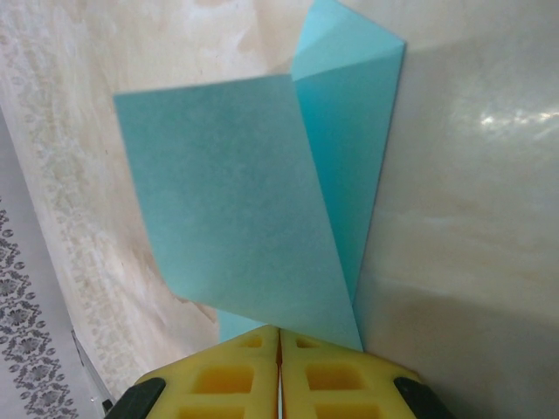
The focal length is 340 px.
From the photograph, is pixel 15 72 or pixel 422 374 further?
pixel 15 72

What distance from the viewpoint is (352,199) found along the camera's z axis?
0.211 feet

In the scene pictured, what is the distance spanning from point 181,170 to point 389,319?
0.049 metres

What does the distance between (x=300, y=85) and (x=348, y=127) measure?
1.3 centimetres

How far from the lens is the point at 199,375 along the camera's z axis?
0.218 feet

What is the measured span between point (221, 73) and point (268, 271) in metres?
0.050

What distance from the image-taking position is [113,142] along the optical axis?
6.31 inches

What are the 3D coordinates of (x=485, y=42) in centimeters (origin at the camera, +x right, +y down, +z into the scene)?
(2.6, -2.1, 4.3)

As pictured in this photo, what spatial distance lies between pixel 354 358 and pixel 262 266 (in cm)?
2.7

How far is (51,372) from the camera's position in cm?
62.8

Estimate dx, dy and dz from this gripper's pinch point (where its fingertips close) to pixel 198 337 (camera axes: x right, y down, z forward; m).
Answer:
(-0.035, 0.018, 0.054)

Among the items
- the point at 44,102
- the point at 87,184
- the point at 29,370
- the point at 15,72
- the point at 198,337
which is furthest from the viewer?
the point at 29,370

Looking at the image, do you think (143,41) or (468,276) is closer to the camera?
(468,276)

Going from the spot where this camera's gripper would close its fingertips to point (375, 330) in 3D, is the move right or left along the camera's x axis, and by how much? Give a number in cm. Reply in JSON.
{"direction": "right", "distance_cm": 1.9}

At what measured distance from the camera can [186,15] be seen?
3.48 inches

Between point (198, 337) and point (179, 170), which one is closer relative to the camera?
point (179, 170)

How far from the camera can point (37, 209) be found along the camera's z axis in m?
0.511

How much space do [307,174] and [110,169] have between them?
14.5cm

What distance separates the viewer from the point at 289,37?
0.065 meters

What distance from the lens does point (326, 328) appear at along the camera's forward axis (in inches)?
3.00

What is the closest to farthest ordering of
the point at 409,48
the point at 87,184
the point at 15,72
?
the point at 409,48
the point at 87,184
the point at 15,72

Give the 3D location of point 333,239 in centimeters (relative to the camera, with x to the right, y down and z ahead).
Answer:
(1.1, 0.5, 6.8)

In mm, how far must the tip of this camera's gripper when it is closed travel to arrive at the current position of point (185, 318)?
74

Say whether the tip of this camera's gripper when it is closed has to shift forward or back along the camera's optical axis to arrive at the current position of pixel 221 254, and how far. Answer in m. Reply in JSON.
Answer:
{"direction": "back", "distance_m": 0.022}

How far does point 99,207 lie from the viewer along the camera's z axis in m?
0.217

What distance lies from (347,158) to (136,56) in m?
0.093

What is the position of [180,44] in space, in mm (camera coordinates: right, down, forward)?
(-27, -47, 94)
